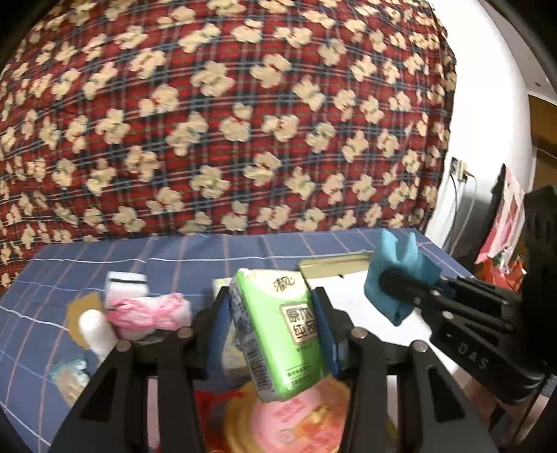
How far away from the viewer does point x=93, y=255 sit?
Around 342 mm.

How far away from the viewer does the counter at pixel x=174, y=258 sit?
Around 376 mm.

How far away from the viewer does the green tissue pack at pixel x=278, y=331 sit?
Around 91 mm.

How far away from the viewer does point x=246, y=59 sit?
Around 287 mm.

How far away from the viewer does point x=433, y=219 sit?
Around 668 mm.

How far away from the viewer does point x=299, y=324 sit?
Around 97 mm.

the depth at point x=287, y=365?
82 mm from the camera.

